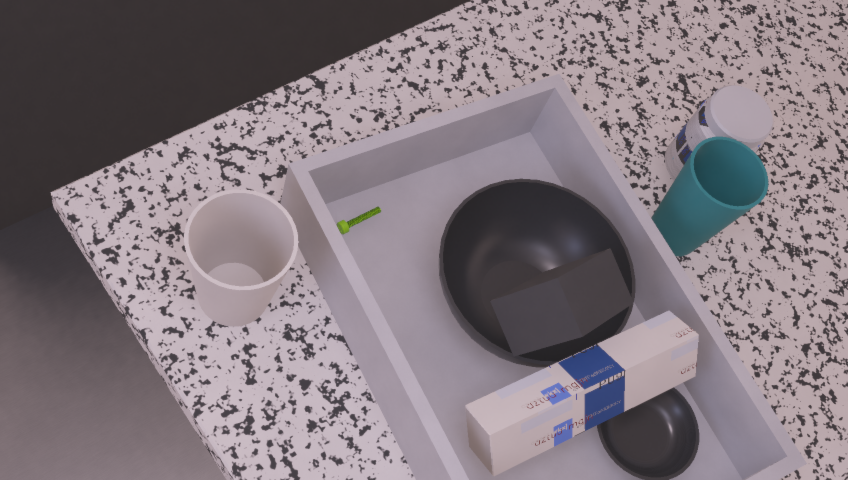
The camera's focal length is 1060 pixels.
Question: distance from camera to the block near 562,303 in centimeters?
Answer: 76.6 cm

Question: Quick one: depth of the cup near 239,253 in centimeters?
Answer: 84.6 cm

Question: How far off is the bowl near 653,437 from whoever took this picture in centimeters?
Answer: 86.5 cm

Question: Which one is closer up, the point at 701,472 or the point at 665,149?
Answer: the point at 701,472

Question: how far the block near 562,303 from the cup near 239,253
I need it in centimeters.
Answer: 26.3 cm

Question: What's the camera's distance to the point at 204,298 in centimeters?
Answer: 79.5 cm

